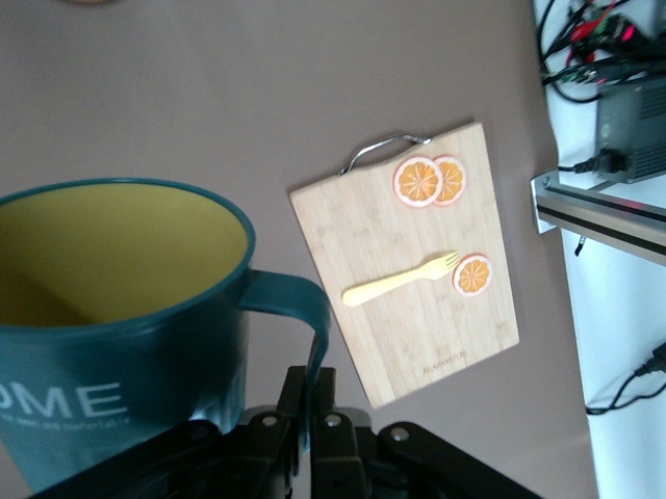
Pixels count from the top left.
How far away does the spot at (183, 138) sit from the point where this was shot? about 41.4 cm
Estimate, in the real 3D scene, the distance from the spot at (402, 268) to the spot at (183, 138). about 29.1 cm
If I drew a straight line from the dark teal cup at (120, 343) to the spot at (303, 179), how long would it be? about 38.3 cm
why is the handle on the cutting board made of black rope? It isn't rope, the board has a shiny metal handle.
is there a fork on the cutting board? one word Yes
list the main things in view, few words mug, cutting board, fork, orange slices, gripper, metal rail, cables
